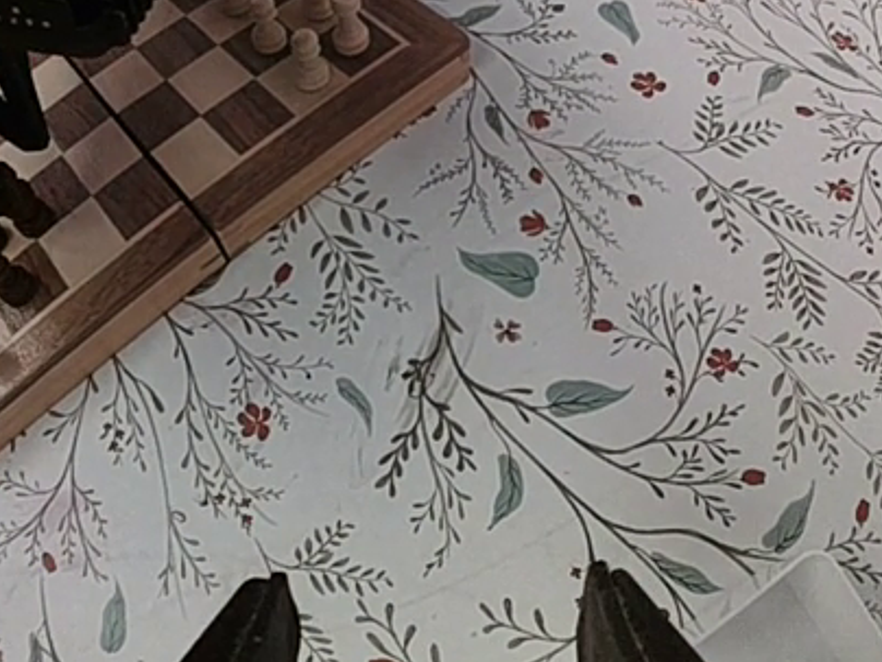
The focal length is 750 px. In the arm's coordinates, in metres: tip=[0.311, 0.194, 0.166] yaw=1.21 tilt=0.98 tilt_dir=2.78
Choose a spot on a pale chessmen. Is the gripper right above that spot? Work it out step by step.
Pale chessmen: pixel (350, 33)
Where the gripper would land: (434, 620)
Gap right in the picture ≈ -0.031 m
Gap up in the picture ≈ 0.232 m
Picture right, in the arm's axes = (cos(yaw), sin(yaw)) = (cos(1.21), sin(1.21)) = (0.353, 0.936)
Picture up, in the arm's axes = (-sin(yaw), cos(yaw)) = (-0.936, 0.353)
Move = gap right × picture right + gap up × picture up = -0.031 × (0.353, 0.936) + 0.232 × (-0.936, 0.353) = (-0.228, 0.053) m
New position = tip + move = (0.311, 0.194) + (-0.228, 0.053) = (0.083, 0.247) m
Distance to move = √((-0.228)² + 0.053²) = 0.234 m
Lined up (within 0.02 m)? 0.234 ≥ 0.02, so no
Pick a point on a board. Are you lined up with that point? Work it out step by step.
Board: pixel (191, 145)
Where the gripper would land: (434, 620)
Gap right in the picture ≈ -0.097 m
Gap up in the picture ≈ 0.181 m
Picture right, in the arm's axes = (cos(yaw), sin(yaw)) = (cos(1.21), sin(1.21)) = (0.353, 0.936)
Picture up, in the arm's axes = (-sin(yaw), cos(yaw)) = (-0.936, 0.353)
Move = gap right × picture right + gap up × picture up = -0.097 × (0.353, 0.936) + 0.181 × (-0.936, 0.353) = (-0.204, -0.027) m
New position = tip + move = (0.311, 0.194) + (-0.204, -0.027) = (0.107, 0.167) m
Distance to move = √((-0.204)² + (-0.027)²) = 0.206 m
Lined up (within 0.02 m)? 0.206 ≥ 0.02, so no
